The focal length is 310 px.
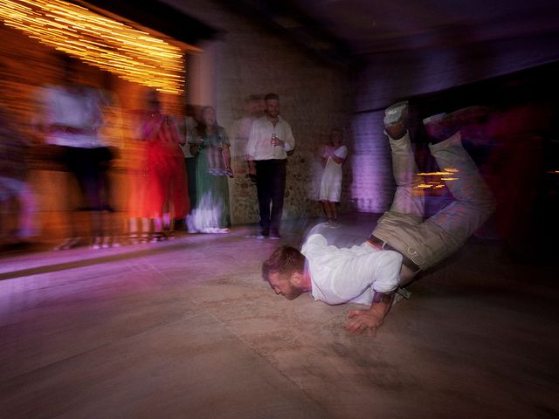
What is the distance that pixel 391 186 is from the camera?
704cm

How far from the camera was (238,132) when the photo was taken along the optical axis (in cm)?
553

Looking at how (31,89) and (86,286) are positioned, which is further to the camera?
(31,89)

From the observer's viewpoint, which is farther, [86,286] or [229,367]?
[86,286]

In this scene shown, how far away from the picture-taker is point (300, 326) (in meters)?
1.69

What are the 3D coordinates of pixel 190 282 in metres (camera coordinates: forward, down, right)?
(2.38, 0.55, -0.67)

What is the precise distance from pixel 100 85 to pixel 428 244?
5.20 m

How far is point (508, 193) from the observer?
129 inches

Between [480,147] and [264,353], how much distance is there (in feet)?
14.7

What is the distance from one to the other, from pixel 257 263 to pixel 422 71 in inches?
227

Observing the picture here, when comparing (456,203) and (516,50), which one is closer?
(456,203)

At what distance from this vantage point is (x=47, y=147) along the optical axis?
3.52 metres

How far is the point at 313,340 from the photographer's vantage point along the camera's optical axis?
5.11 ft

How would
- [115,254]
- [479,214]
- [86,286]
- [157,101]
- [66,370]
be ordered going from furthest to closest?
[157,101] > [115,254] > [86,286] > [479,214] > [66,370]

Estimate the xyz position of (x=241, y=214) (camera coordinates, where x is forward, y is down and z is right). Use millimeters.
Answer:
(5617, 86, -678)

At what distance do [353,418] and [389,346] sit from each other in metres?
0.53

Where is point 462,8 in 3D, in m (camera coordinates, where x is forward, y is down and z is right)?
(3.22, -2.06, 1.87)

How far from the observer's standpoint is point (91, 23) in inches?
174

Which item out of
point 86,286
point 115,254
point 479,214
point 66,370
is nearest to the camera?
point 66,370

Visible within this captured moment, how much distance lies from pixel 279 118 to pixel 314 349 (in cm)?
336

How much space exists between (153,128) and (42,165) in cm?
130

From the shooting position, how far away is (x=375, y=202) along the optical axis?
24.1 ft

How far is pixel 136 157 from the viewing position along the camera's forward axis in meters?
4.19
